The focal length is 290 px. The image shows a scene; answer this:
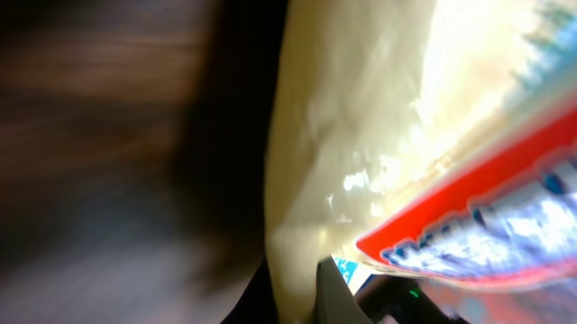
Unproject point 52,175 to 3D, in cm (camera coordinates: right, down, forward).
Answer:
(-3.6, 0.2, 4.4)

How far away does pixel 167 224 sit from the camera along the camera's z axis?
0.07 metres

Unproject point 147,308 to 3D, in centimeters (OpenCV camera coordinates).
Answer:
(-4.1, 4.2, 8.3)

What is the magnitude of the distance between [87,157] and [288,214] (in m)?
0.04

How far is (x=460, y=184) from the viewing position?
8.4 centimetres

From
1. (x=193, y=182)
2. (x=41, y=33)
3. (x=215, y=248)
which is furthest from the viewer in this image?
(x=215, y=248)

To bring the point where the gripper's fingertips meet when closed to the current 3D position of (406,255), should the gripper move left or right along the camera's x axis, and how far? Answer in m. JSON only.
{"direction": "right", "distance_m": 0.038}

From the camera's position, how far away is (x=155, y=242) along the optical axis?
0.07 meters

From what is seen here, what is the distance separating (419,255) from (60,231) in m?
0.09

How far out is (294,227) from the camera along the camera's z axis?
73 mm

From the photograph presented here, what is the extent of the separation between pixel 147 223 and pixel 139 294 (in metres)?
0.03

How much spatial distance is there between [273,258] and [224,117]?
0.04 m

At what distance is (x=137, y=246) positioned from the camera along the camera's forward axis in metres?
0.06

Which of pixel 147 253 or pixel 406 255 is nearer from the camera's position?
pixel 147 253

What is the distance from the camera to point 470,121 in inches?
3.29

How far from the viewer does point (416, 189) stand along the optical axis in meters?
0.09

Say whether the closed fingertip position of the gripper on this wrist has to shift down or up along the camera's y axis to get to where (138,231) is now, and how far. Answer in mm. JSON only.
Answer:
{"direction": "up", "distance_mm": 19}

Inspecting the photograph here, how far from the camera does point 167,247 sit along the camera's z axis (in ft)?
0.23

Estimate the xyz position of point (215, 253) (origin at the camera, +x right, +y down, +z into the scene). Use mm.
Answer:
(-21, 26, 85)

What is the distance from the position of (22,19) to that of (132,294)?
0.215 feet

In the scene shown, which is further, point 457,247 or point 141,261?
point 457,247

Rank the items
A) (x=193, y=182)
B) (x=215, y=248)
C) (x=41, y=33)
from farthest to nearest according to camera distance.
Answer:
1. (x=215, y=248)
2. (x=193, y=182)
3. (x=41, y=33)

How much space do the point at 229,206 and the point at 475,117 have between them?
7.3cm

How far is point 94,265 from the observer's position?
6.0 centimetres

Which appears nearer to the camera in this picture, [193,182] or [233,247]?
[193,182]

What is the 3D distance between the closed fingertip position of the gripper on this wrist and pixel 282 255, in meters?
0.03

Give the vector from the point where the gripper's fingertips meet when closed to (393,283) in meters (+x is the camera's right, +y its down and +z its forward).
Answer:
(0.160, 0.151, 0.351)
